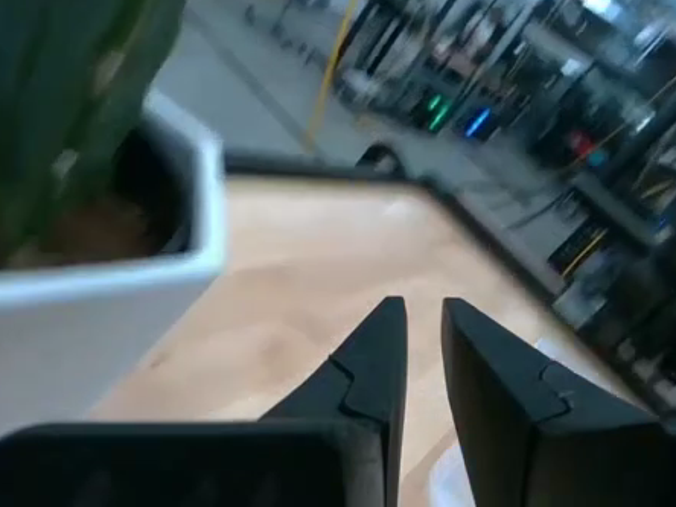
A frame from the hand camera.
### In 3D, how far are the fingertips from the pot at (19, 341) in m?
0.092

